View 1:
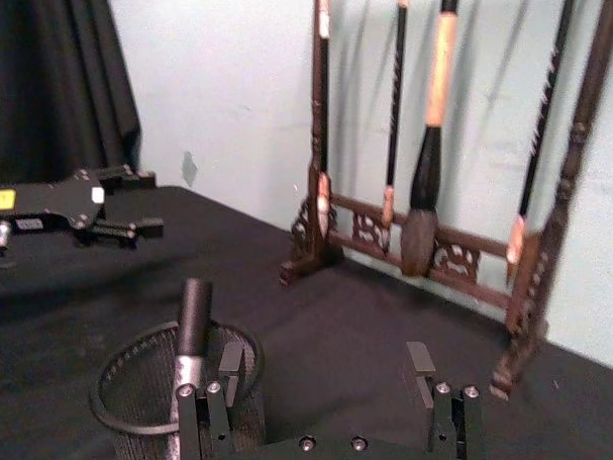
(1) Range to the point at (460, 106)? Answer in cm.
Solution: 38.0
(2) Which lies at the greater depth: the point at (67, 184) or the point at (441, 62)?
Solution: point at (67, 184)
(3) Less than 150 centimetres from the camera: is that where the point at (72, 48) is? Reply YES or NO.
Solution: YES
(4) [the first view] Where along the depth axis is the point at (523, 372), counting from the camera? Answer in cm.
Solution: 33.2
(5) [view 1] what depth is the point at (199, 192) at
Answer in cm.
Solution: 83.3
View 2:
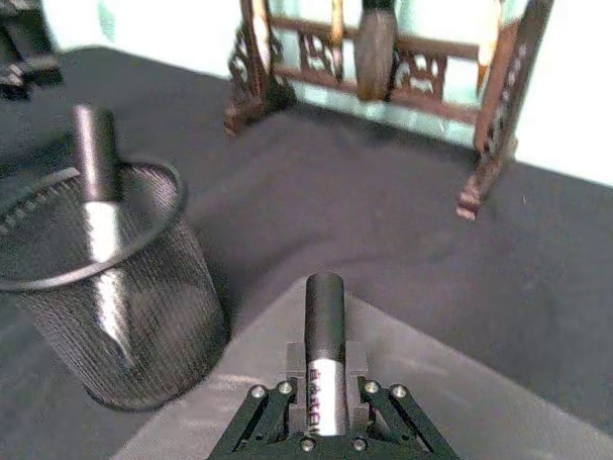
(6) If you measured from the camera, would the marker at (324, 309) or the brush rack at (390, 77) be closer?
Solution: marker
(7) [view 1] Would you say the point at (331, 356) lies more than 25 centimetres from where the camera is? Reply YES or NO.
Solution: YES
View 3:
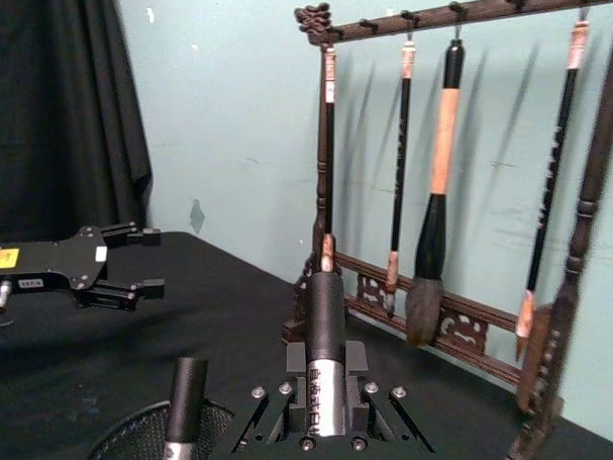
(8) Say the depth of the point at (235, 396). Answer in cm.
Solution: 37.9
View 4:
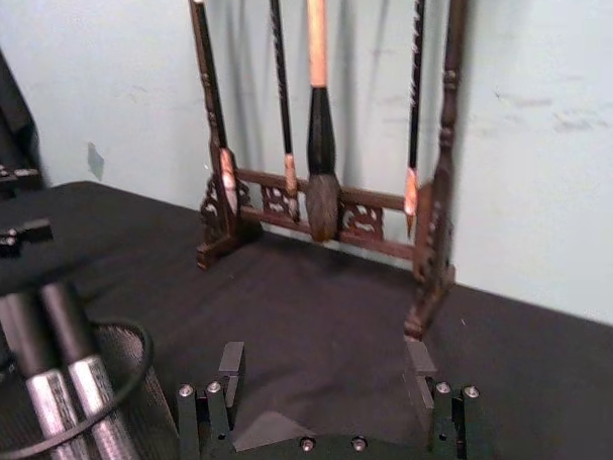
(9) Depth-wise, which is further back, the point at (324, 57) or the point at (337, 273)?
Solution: point at (337, 273)
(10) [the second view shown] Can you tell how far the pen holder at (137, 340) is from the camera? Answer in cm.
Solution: 17.4
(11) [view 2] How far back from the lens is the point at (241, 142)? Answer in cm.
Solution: 41.0
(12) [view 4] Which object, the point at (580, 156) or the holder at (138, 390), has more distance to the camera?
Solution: point at (580, 156)
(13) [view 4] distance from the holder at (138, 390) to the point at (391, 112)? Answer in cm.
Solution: 30.4
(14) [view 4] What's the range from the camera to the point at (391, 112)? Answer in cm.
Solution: 37.0
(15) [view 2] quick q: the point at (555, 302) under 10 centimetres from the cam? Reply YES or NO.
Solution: NO
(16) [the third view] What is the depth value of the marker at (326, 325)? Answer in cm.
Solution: 15.9
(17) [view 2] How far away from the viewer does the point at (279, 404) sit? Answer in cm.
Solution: 13.2
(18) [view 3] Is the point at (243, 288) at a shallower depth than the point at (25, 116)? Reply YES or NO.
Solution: YES
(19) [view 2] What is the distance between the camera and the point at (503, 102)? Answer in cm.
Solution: 26.3
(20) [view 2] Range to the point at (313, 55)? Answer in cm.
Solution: 36.5
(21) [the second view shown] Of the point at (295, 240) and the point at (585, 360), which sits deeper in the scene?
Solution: point at (295, 240)
